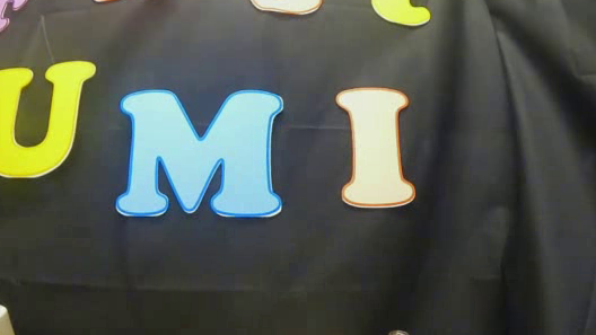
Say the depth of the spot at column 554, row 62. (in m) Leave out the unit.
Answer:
0.677
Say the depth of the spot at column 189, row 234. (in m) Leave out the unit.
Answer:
0.689
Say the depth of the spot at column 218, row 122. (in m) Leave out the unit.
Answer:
0.738
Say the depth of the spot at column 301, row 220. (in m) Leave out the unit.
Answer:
0.734
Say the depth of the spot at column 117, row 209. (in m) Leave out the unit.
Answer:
0.669
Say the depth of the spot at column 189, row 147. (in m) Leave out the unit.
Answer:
0.717
